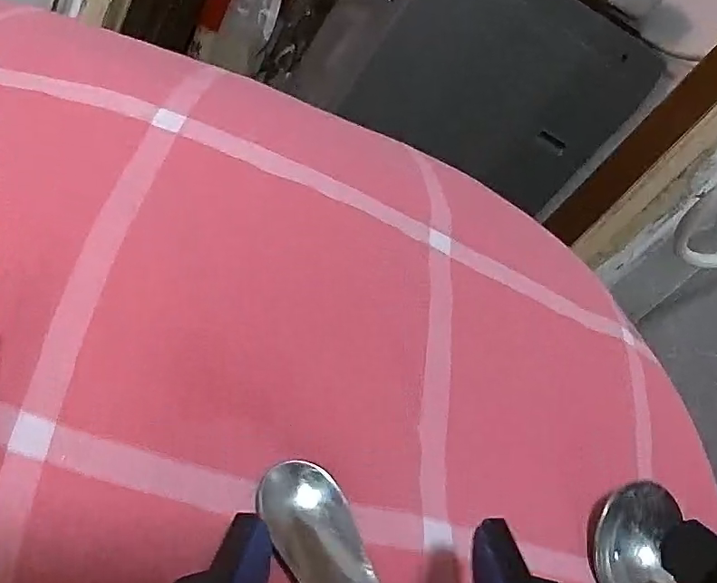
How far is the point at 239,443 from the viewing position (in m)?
0.122

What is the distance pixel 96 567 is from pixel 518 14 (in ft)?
3.116

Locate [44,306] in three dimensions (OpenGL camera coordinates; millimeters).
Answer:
(-74, -1, -117)

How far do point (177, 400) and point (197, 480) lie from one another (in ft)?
0.063

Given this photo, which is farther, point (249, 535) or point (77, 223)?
point (77, 223)

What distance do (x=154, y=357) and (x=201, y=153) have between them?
0.071 meters

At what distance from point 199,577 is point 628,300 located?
78.1 cm

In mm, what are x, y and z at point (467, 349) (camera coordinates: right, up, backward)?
(34, -18, -173)

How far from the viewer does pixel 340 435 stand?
0.442ft

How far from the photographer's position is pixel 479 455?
0.151 meters

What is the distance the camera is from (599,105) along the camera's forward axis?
952 mm

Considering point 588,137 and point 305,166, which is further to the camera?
point 588,137

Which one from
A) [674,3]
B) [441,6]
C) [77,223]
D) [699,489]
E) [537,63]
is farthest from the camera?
[674,3]

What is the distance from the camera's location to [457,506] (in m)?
0.138

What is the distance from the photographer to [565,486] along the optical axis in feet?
0.526

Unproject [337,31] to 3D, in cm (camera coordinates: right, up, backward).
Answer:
(-4.7, 56.9, -112.3)

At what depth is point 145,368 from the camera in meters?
0.121

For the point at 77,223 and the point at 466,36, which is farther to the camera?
the point at 466,36

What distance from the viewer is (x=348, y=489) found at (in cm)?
12.7

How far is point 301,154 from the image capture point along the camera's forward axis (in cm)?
18.9

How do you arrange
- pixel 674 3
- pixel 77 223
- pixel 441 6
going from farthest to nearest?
pixel 674 3, pixel 441 6, pixel 77 223

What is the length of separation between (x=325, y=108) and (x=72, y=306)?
954 millimetres

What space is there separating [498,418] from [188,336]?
0.308ft
